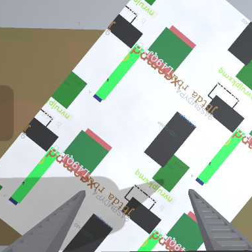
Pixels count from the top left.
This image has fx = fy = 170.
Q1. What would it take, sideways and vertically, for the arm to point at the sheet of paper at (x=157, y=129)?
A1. Slide 0.018 m to the right and 0.041 m up.

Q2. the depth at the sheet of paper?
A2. Its depth is about 0.166 m.

